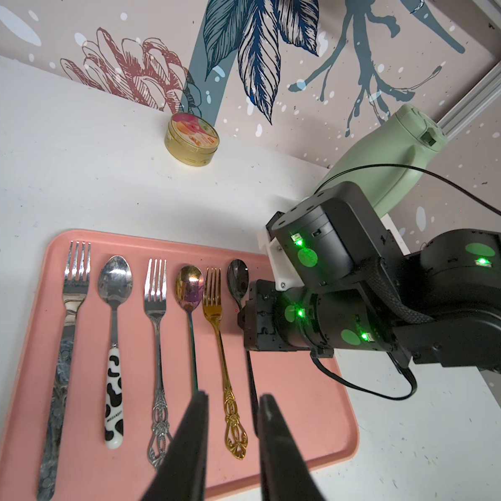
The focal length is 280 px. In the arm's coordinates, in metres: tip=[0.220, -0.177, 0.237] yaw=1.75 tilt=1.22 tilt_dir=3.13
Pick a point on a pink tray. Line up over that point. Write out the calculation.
Pink tray: pixel (97, 472)
Spot straight below the gripper: (122, 462)
Error right in the picture ≈ -0.018 m
Error up in the picture ≈ -0.008 m
Picture right, in the arm's axes = (cos(yaw), sin(yaw)) = (cos(1.75), sin(1.75)) = (-0.178, 0.984)
Picture up, in the arm's axes = (-sin(yaw), cos(yaw)) = (-0.984, -0.178)
Move = error right × picture right + error up × picture up = -0.018 × (-0.178, 0.984) + (-0.008) × (-0.984, -0.178) = (0.011, -0.016) m
Goal = tip + move = (0.220, -0.177) + (0.011, -0.016) = (0.231, -0.193) m
Length of the move = √(0.011² + (-0.016)²) = 0.019 m
Lined up before the move (within 0.02 m)? 0.019 < 0.02, so yes
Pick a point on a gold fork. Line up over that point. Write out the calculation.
Gold fork: pixel (212, 296)
Spot straight below the gripper: (122, 462)
Error right in the picture ≈ 0.075 m
Error up in the picture ≈ 0.174 m
Picture right, in the arm's axes = (cos(yaw), sin(yaw)) = (cos(1.75), sin(1.75)) = (-0.178, 0.984)
Picture up, in the arm's axes = (-sin(yaw), cos(yaw)) = (-0.984, -0.178)
Move = error right × picture right + error up × picture up = 0.075 × (-0.178, 0.984) + 0.174 × (-0.984, -0.178) = (-0.185, 0.043) m
Goal = tip + move = (0.220, -0.177) + (-0.185, 0.043) = (0.035, -0.134) m
Length of the move = √((-0.185)² + 0.043²) = 0.190 m
Lined up before the move (within 0.02 m)? 0.190 ≥ 0.02, so no
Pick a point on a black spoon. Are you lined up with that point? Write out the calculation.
Black spoon: pixel (237, 270)
Spot straight below the gripper: (122, 462)
Error right in the picture ≈ 0.103 m
Error up in the picture ≈ 0.211 m
Picture right, in the arm's axes = (cos(yaw), sin(yaw)) = (cos(1.75), sin(1.75)) = (-0.178, 0.984)
Picture up, in the arm's axes = (-sin(yaw), cos(yaw)) = (-0.984, -0.178)
Move = error right × picture right + error up × picture up = 0.103 × (-0.178, 0.984) + 0.211 × (-0.984, -0.178) = (-0.226, 0.064) m
Goal = tip + move = (0.220, -0.177) + (-0.226, 0.064) = (-0.006, -0.113) m
Length of the move = √((-0.226)² + 0.064²) = 0.235 m
Lined up (within 0.02 m)? 0.235 ≥ 0.02, so no
